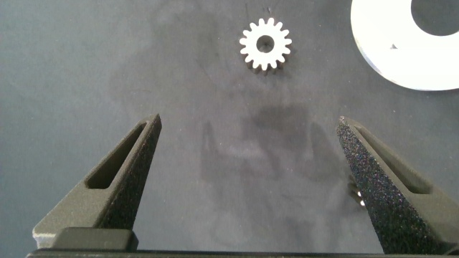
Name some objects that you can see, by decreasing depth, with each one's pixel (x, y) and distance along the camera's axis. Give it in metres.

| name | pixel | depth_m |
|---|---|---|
| small metal part | [265, 47] | 0.214 |
| white ring | [386, 33] | 0.195 |
| small metal part | [109, 196] | 0.073 |
| small metal part | [408, 214] | 0.073 |

